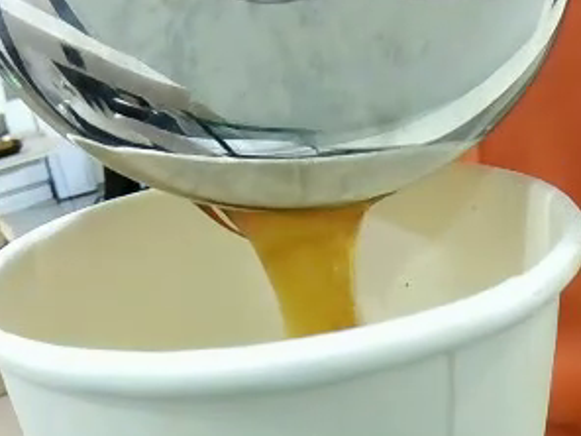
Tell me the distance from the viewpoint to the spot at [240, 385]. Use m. I'd estimate 0.060 meters.
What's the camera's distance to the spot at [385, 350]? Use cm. The depth is 6.1 centimeters.
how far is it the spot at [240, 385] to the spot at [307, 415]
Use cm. ~0.7 centimeters
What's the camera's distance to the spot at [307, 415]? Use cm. The camera is 6.3 centimeters from the spot at [307, 415].
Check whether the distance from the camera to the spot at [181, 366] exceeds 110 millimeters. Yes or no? no
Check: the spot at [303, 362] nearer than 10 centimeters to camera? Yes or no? yes
